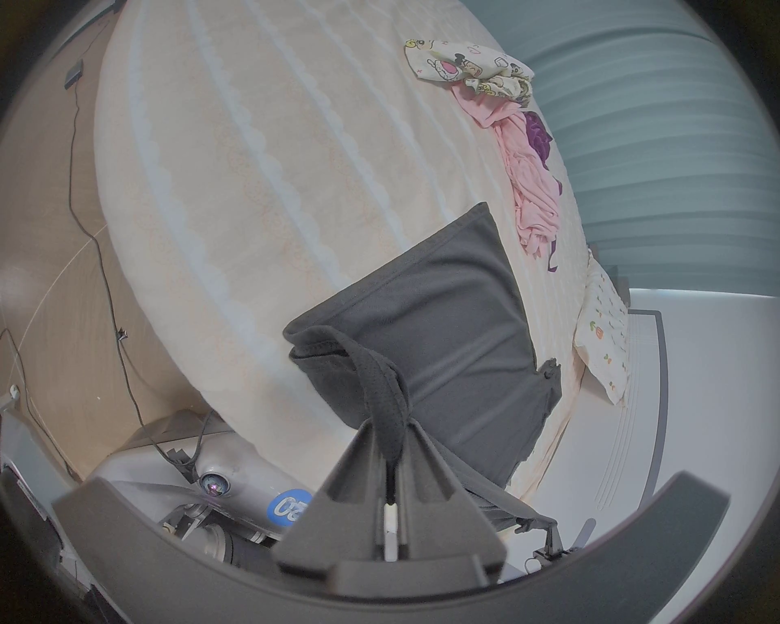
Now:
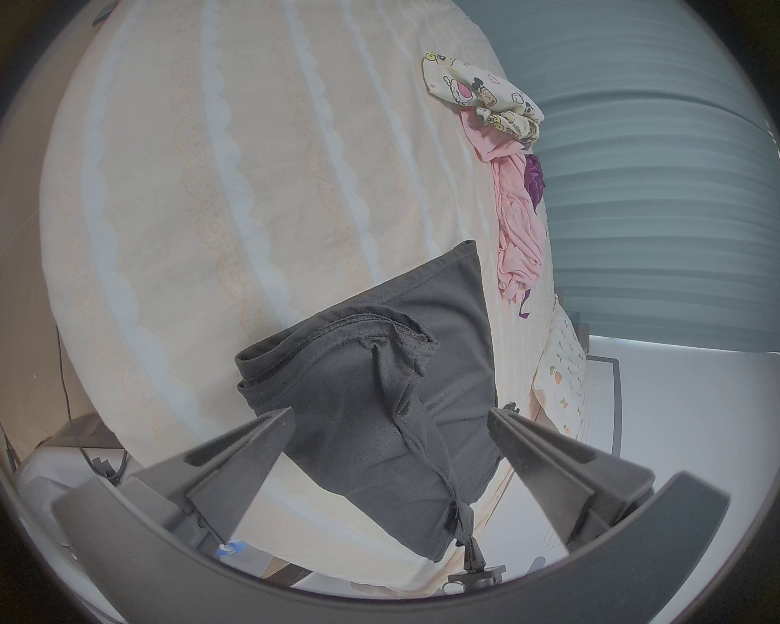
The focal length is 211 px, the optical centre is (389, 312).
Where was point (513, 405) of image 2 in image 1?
[554, 361]
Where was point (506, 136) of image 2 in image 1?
[500, 99]
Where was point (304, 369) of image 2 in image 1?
[358, 318]
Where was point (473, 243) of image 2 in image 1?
[485, 204]
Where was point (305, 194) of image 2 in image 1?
[337, 188]
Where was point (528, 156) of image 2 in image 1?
[527, 113]
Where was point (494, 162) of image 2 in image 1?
[495, 126]
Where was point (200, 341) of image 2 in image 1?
[279, 305]
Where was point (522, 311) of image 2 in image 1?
[550, 265]
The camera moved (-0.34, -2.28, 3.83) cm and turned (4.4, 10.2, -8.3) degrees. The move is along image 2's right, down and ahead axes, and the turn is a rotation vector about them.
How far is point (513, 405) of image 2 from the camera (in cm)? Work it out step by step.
Match in image 1: (554, 361)
Lens distortion: too large to triangulate
Estimated depth ≈ 47.1 cm
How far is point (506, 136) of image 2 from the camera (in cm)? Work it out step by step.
Match in image 1: (500, 99)
Lens distortion: too large to triangulate
Estimated depth ≈ 28.0 cm
